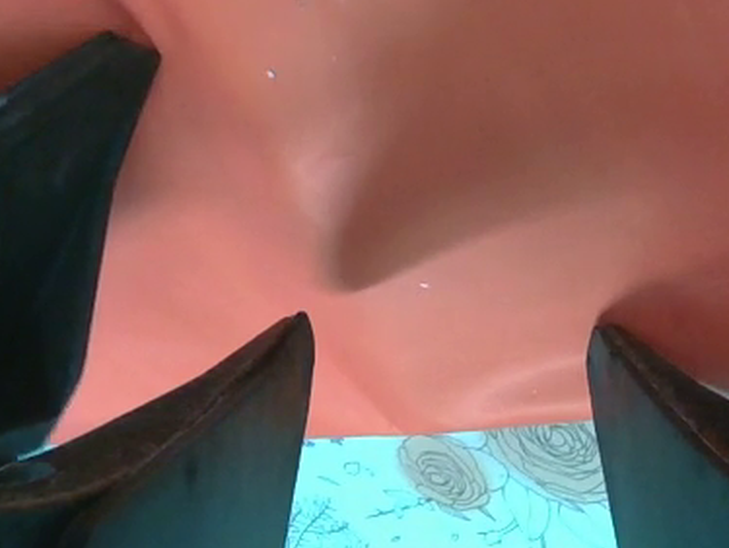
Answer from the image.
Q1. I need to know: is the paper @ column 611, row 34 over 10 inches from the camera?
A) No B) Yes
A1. A

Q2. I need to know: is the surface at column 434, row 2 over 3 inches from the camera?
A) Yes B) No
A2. A

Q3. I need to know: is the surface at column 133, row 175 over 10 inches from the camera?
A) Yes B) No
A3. B

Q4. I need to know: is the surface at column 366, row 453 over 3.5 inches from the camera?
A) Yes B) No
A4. A

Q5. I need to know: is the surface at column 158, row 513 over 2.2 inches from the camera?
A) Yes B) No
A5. A

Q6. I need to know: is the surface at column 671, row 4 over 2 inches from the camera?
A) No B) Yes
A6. B

